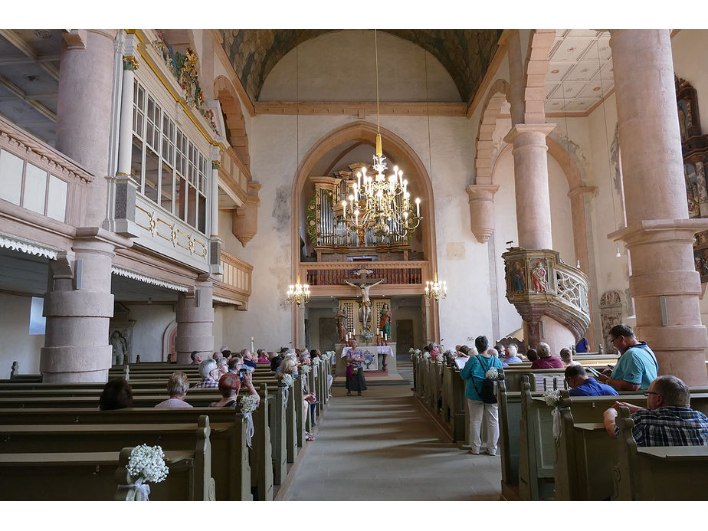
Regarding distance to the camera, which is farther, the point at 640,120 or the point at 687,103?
the point at 687,103

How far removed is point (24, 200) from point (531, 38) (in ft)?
32.2

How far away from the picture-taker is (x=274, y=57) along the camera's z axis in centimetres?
1722

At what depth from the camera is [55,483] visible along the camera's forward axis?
8.17 ft

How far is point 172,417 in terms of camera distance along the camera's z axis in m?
3.52

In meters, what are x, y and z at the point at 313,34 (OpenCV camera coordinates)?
(-1.40, -8.05, 17.52)

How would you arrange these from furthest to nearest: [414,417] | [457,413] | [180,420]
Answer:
[414,417] → [457,413] → [180,420]

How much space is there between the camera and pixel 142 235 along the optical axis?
274 inches

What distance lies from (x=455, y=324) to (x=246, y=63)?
10.6 metres

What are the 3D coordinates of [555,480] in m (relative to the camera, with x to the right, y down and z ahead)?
(1.40, 1.48, 3.47)

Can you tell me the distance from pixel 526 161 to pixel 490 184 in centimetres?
610

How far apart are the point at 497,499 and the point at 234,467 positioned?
2.36 m

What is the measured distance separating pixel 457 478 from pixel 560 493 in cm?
166

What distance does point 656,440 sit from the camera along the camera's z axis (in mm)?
2652

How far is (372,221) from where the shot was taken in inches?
412

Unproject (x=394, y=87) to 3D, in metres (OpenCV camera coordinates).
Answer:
(1.45, -6.30, 17.77)

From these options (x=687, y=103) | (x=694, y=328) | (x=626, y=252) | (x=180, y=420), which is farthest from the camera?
(x=626, y=252)

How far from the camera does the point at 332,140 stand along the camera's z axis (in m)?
17.3

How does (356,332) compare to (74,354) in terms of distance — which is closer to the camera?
(74,354)

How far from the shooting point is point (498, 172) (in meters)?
19.0

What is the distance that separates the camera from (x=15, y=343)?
34.7 ft

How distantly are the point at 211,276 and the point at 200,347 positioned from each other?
1.46m

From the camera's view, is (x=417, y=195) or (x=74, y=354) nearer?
(x=74, y=354)
